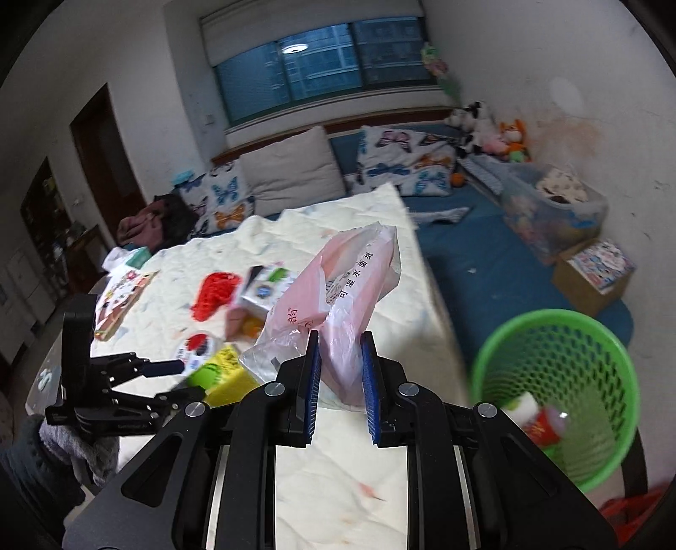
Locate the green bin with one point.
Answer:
(558, 389)

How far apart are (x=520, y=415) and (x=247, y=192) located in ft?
5.838

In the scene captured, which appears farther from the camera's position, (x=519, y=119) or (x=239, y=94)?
(x=239, y=94)

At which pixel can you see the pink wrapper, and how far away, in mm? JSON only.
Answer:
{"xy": [342, 296], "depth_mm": 130}

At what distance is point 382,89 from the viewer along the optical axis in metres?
1.858

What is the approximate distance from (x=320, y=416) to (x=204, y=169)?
6.875 ft

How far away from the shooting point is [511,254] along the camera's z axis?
785 millimetres

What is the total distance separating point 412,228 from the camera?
0.458 metres

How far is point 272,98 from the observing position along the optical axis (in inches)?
79.84

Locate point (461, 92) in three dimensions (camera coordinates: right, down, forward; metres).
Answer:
(0.902, -1.348, 1.439)

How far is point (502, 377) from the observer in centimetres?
34.5

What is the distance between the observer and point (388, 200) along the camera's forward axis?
54.9cm

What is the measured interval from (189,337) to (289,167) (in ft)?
4.503

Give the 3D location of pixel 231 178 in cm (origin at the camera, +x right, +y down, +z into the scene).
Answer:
(-73.0, -63.6, 157.2)

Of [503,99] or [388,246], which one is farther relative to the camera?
[503,99]

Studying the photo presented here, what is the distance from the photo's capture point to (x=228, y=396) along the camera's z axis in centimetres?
23.5

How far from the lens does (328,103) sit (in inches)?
75.73

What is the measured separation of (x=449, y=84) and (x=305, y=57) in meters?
1.300

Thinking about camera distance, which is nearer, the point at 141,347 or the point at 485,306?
the point at 141,347
